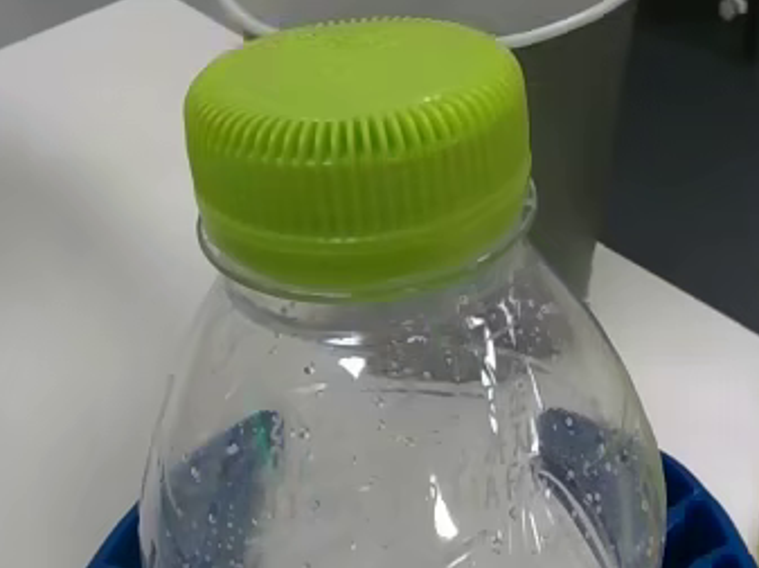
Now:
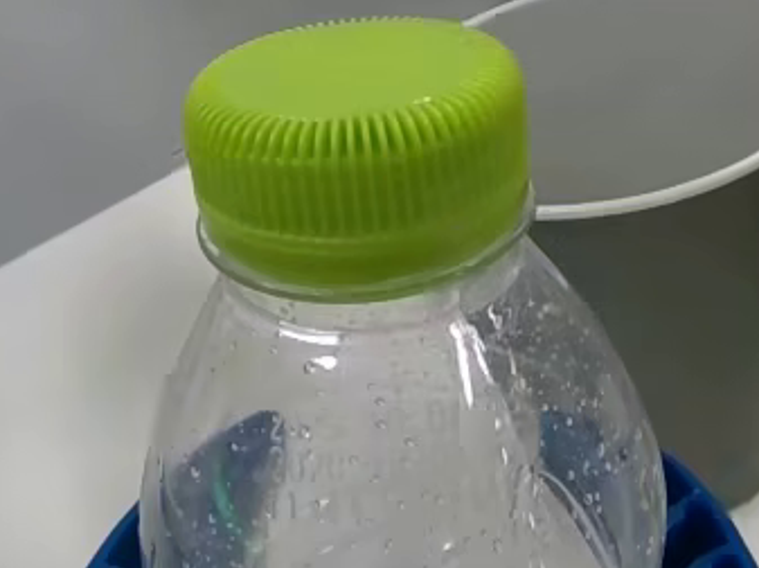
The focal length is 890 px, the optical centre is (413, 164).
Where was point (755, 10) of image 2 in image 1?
out of view
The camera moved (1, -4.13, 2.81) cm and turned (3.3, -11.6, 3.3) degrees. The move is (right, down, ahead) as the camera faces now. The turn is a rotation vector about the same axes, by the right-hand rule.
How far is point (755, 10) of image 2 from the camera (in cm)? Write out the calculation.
Match in image 1: out of view, so can't triangulate
Depth ≈ 43.4 cm
